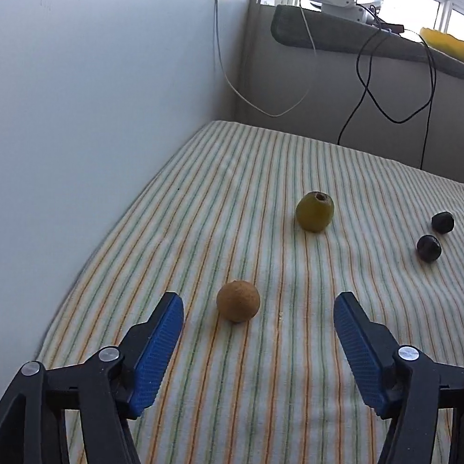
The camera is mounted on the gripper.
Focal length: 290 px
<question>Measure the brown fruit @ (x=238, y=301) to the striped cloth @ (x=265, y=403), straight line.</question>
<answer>Approximately 0.059 meters.</answer>
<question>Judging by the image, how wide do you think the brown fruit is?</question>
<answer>Somewhere near 0.025 meters.</answer>
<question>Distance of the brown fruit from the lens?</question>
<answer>0.154 meters, roughly.</answer>
